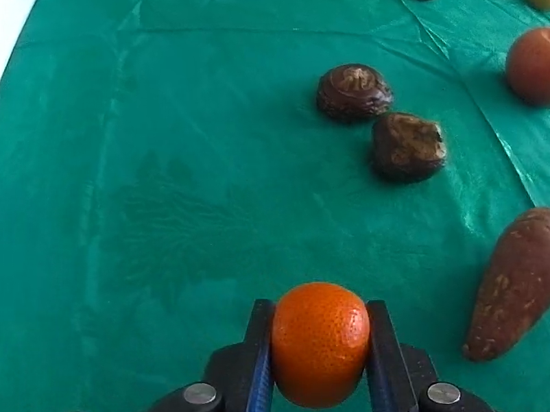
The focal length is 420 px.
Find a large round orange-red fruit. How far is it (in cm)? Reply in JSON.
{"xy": [320, 324], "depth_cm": 9.8}
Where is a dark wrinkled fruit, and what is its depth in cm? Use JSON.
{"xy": [354, 92], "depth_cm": 22.9}
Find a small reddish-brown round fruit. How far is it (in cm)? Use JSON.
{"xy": [545, 64], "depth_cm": 26.6}
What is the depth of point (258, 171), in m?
0.209
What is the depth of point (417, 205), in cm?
21.4
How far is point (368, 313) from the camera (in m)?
0.110
